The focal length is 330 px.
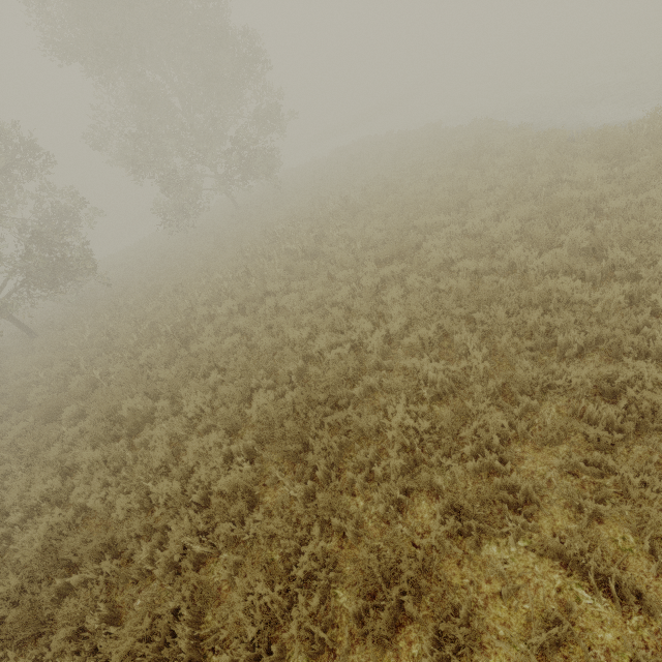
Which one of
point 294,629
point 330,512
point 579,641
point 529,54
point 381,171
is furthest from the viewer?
point 529,54

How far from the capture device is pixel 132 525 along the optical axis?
16.1ft

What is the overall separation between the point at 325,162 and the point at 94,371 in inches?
904

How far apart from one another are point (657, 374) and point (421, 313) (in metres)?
3.20

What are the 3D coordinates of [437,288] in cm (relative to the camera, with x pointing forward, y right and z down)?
(719, 230, -93)

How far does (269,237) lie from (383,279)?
7.46 meters

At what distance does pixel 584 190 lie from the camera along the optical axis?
791cm

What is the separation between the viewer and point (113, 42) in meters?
16.7

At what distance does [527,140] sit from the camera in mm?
11469

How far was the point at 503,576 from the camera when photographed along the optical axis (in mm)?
3186

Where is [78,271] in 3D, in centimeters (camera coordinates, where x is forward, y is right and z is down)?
(1580, -1207, -284)

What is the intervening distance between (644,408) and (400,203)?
31.1 ft

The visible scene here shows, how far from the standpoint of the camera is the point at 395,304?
688cm

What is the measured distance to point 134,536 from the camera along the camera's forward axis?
4.91m

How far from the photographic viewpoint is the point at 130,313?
512 inches

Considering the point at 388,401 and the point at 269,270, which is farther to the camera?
the point at 269,270

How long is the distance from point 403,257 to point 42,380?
13.1 metres

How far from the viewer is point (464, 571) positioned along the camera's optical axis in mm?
3363

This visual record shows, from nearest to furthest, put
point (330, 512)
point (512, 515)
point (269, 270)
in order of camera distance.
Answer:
point (512, 515)
point (330, 512)
point (269, 270)

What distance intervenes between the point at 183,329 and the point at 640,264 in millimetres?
10839

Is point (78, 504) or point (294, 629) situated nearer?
point (294, 629)

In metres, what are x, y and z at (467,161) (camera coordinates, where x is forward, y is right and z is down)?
(12.27, 5.04, -6.27)

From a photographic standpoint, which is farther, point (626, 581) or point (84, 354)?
point (84, 354)
